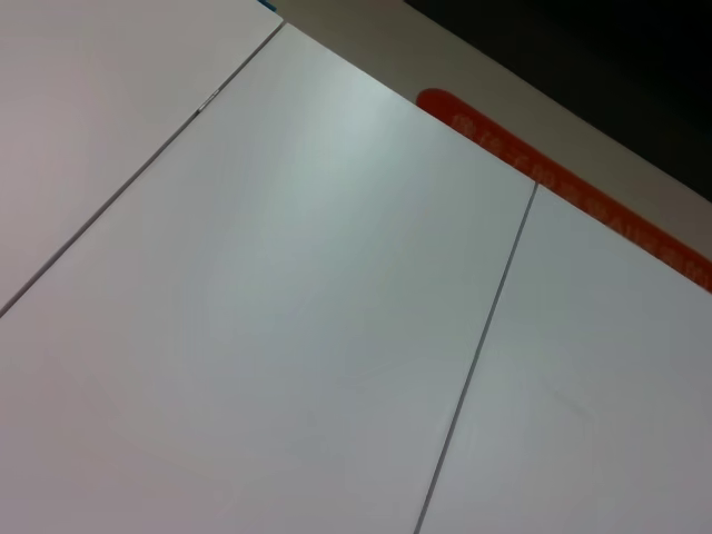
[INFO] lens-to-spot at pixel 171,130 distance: 71 centimetres
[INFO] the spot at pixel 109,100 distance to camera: 70 centimetres
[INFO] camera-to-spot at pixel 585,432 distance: 70 centimetres
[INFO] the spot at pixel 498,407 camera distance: 68 centimetres
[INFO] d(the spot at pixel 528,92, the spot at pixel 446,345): 183 centimetres
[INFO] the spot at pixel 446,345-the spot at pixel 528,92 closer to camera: the spot at pixel 446,345
